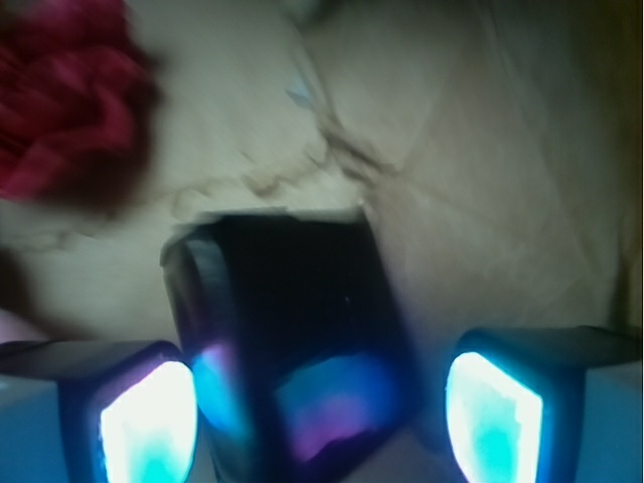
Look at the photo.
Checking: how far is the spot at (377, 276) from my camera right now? 3.4in
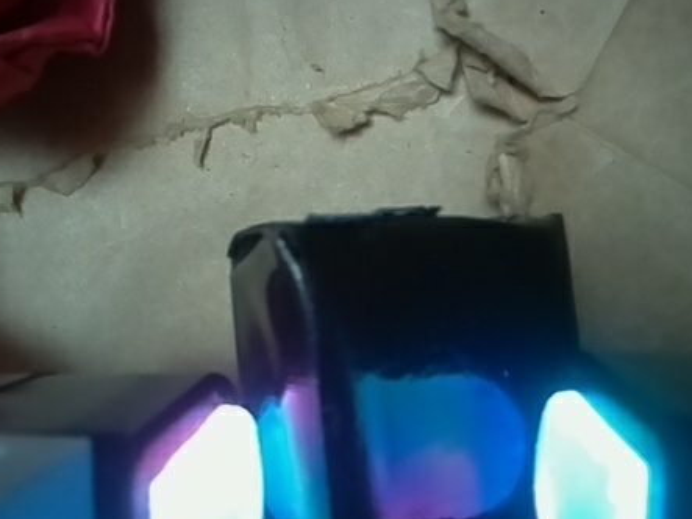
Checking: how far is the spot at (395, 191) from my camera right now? 3.3in
